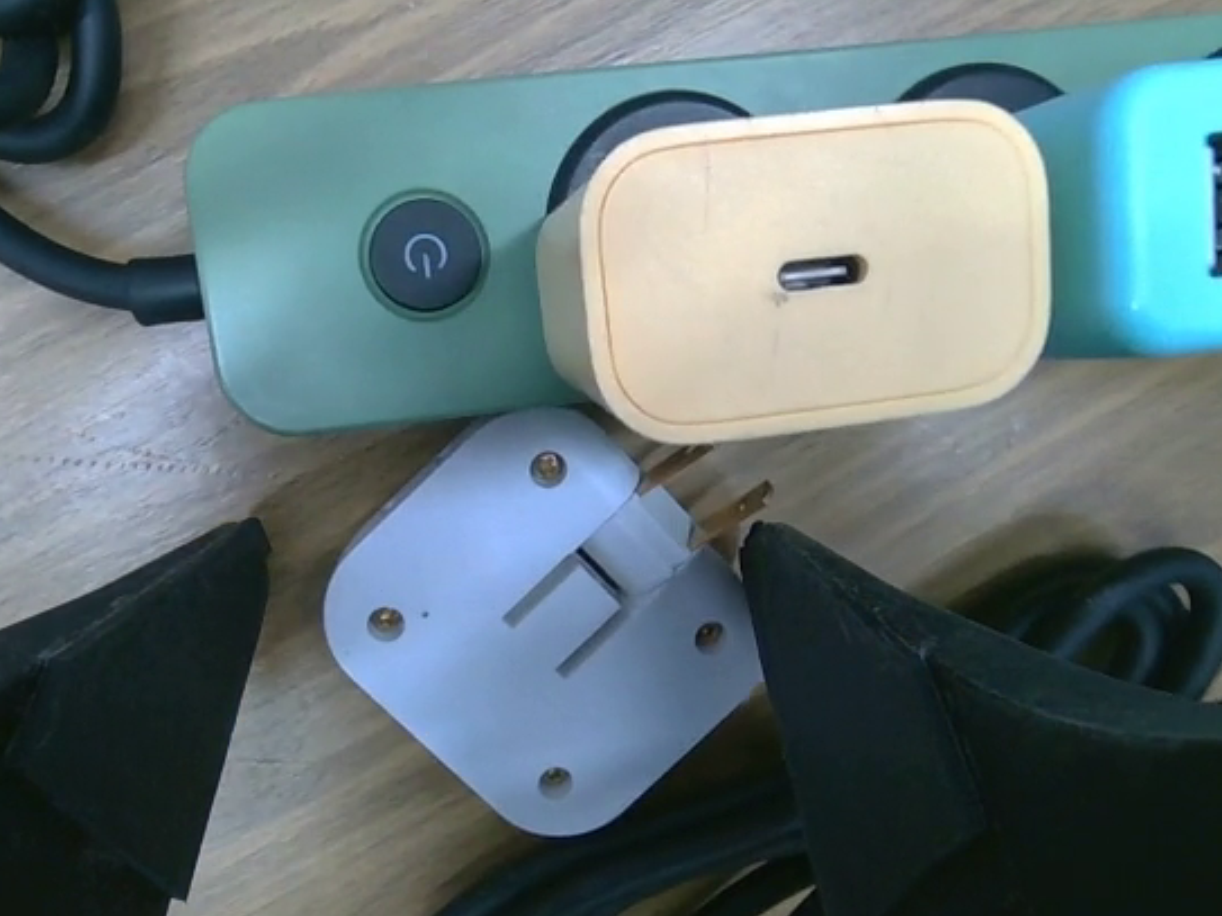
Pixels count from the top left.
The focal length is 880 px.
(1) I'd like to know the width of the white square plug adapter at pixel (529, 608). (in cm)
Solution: 6.5
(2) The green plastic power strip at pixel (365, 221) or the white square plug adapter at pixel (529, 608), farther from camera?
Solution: white square plug adapter
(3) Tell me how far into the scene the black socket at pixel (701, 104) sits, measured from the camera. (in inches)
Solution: 4.7
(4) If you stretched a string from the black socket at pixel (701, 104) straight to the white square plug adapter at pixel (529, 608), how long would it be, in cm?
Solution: 7.9
